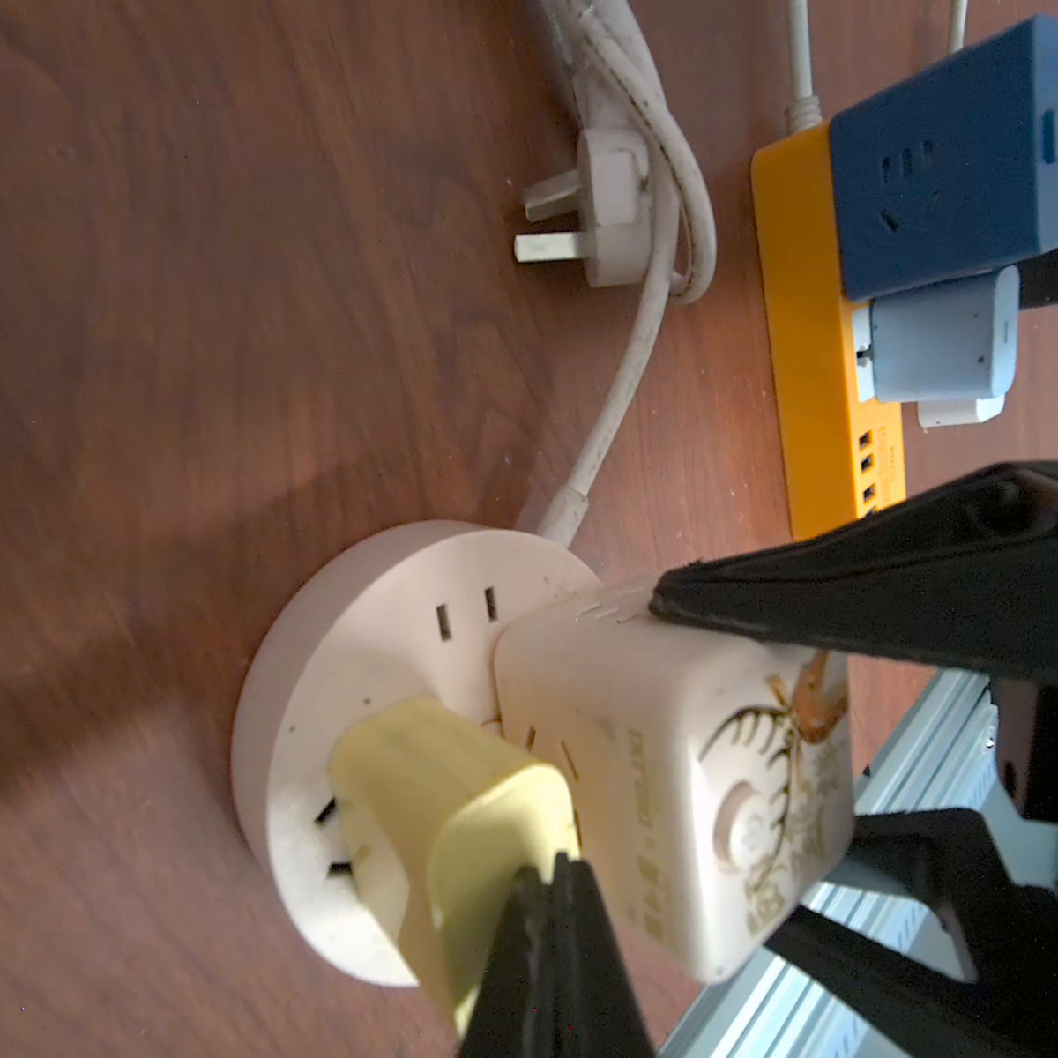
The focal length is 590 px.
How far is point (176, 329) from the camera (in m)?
0.116
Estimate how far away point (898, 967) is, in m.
0.124
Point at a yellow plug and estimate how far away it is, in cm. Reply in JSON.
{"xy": [453, 806], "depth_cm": 8.6}
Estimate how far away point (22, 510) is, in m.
0.105
